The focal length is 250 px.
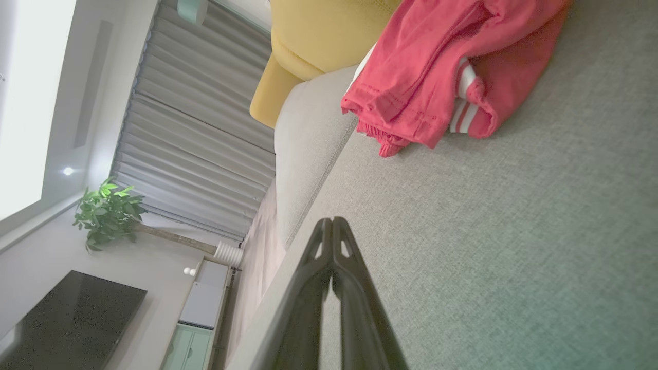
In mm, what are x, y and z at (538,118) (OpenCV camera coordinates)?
(121, -50, 142)

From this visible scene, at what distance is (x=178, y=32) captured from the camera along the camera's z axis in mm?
2974

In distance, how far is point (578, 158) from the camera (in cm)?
11.9

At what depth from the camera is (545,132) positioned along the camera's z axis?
136 millimetres

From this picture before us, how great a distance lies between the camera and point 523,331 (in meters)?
0.115

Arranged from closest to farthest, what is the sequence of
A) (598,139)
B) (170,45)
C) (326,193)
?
1. (598,139)
2. (326,193)
3. (170,45)

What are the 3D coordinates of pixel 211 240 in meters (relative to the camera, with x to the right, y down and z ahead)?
(-1.797, 0.530, 3.835)

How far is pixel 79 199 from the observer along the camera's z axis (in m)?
3.194

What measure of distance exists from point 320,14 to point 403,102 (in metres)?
0.584

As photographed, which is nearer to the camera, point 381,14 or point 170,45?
point 381,14

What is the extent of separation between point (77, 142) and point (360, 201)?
13.626 ft

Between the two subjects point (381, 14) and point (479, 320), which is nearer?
point (479, 320)

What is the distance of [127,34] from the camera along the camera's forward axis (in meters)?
2.808

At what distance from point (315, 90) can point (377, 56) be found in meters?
0.877

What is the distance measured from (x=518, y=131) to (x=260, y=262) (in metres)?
2.461

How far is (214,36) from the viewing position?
10.064 ft

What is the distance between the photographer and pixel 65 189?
9.899 feet

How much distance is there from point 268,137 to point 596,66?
12.520 ft

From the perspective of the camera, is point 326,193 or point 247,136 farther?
point 247,136

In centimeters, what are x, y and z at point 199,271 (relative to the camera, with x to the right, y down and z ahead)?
(-146.0, 74.1, 283.4)

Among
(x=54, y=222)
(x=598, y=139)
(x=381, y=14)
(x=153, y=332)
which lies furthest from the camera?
(x=54, y=222)

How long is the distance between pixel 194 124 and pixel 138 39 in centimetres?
109.1

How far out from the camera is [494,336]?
124mm
